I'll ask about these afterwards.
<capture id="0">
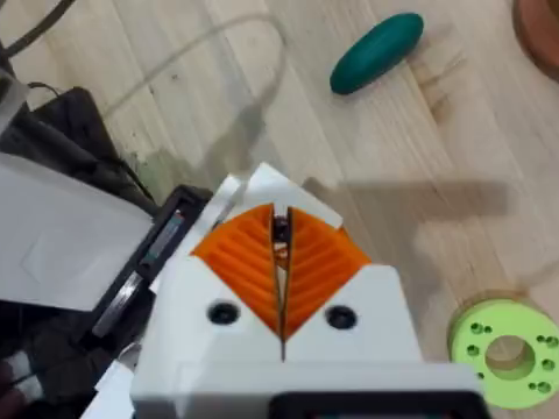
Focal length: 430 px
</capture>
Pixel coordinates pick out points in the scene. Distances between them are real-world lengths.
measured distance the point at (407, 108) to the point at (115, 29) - 29.6 cm
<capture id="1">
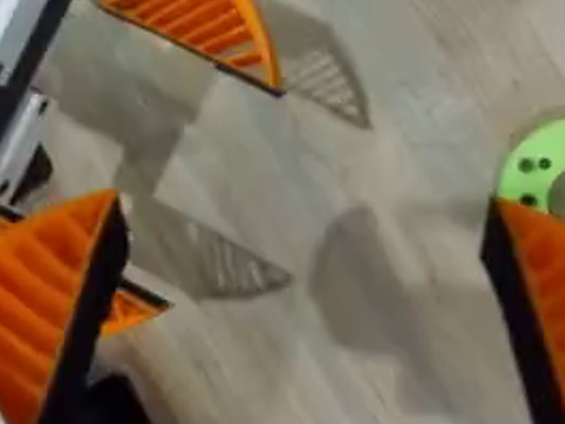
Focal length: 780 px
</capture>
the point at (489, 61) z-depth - 43.3 cm
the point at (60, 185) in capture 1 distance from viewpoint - 50.5 cm
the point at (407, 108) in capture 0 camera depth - 37.9 cm
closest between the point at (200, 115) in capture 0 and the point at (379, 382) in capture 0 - The point at (379, 382) in capture 0
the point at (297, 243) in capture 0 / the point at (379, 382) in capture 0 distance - 6.7 cm
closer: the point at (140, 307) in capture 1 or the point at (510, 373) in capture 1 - The point at (140, 307) in capture 1
